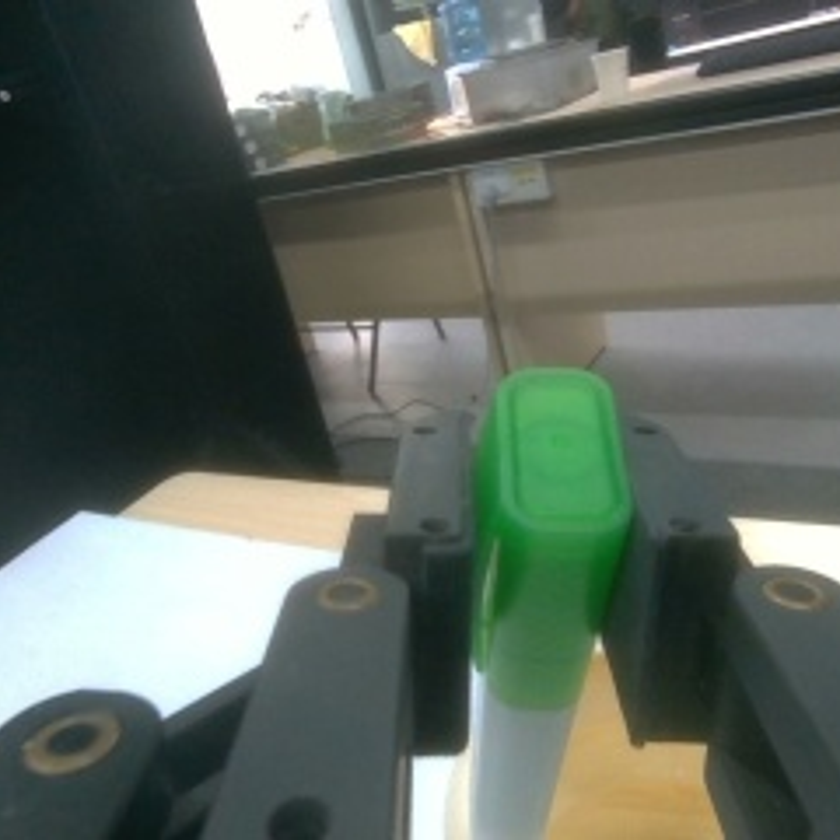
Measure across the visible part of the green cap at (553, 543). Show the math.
Physical span ≈ 4.5 cm
Endpoints: (550, 709), (557, 373)
Apparent span = sqrt((557 - 550)^2 + (709 - 373)^2) = 336 px
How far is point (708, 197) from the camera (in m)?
1.40
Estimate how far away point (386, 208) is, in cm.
170.3
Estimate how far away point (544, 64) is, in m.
1.52
